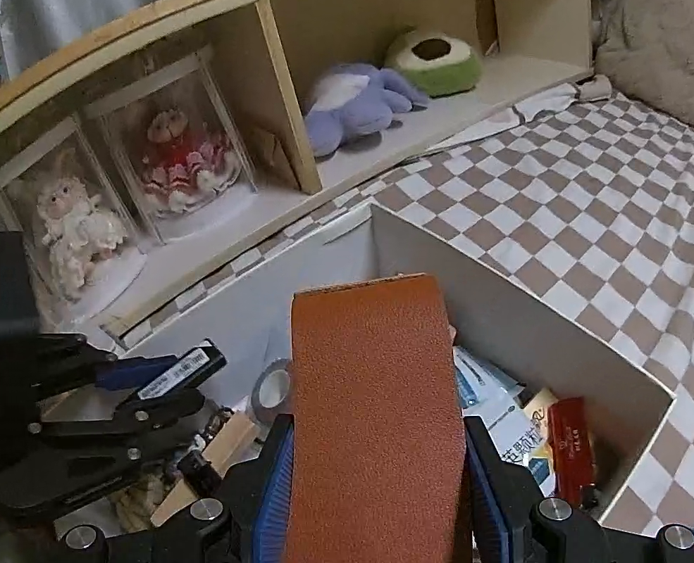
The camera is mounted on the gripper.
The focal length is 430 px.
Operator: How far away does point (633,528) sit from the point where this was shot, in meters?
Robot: 0.221
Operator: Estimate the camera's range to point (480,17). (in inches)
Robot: 33.5
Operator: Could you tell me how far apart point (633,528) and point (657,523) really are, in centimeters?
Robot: 2.1
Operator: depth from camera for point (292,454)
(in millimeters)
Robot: 102
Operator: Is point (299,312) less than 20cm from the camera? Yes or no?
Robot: Yes
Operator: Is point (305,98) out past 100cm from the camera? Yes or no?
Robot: No
